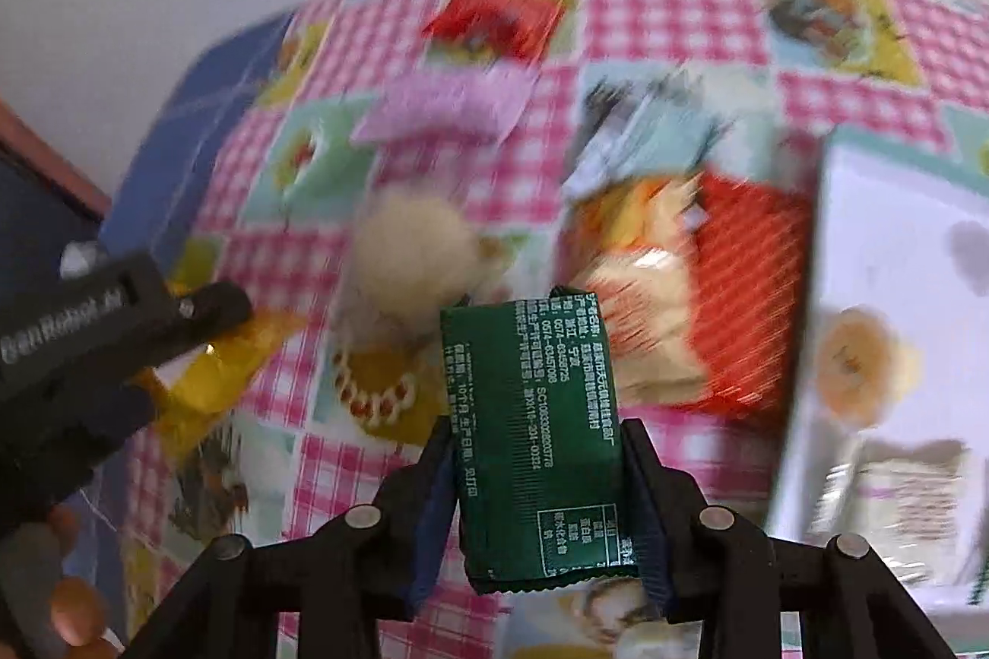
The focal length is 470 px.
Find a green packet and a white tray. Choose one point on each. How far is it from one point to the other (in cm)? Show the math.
Green packet: at (527, 369), depth ≈ 10.7 cm
White tray: at (911, 228), depth ≈ 17.6 cm
Offset in the image plane ≈ 19.9 cm
Depth offset = 17.6 - 10.7 = 6.9 cm
Distance = √(offset in the image plane² + depth offset²) = √(19.9² + 6.9²) = 21.1 cm
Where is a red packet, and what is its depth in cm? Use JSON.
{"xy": [485, 12], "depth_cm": 23.7}
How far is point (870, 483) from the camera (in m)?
0.132
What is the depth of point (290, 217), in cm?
27.5
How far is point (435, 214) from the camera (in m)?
0.200
